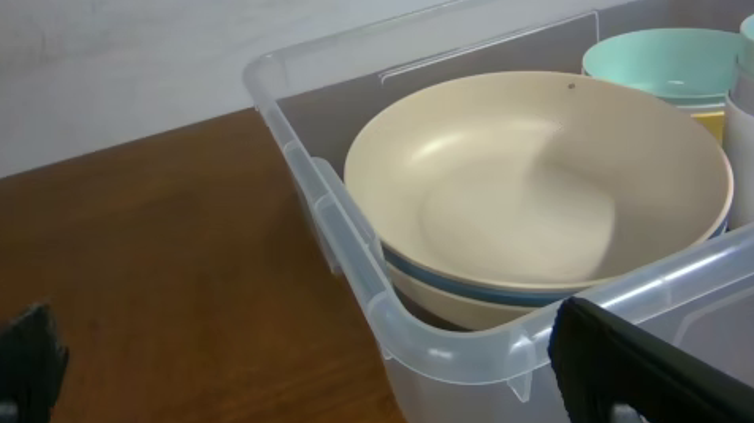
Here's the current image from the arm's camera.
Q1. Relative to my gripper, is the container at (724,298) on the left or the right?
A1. right

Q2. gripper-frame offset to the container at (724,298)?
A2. 12.2 cm right, 3.4 cm down and 4.4 cm forward

